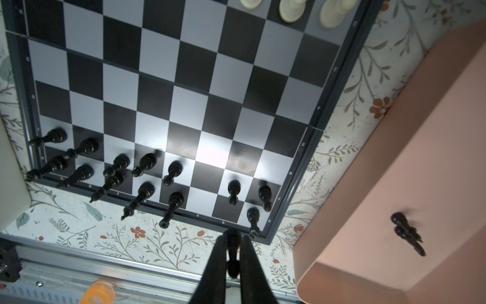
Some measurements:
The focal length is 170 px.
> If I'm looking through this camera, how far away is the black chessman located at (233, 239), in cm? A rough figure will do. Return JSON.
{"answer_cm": 9}
